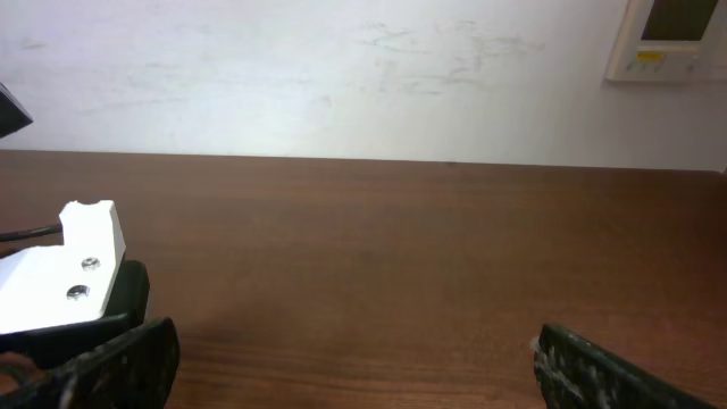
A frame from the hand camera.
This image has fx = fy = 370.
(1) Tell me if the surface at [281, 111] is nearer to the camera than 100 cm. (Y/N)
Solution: Y
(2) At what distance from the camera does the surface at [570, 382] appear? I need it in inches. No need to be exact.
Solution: Around 3 in
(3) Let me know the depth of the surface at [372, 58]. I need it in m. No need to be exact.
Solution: Around 0.55 m
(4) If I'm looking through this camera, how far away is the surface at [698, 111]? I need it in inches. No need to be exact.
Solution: Around 22 in
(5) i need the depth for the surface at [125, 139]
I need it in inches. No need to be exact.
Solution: Around 25 in
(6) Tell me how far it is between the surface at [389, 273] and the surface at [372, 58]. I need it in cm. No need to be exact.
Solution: Around 34 cm
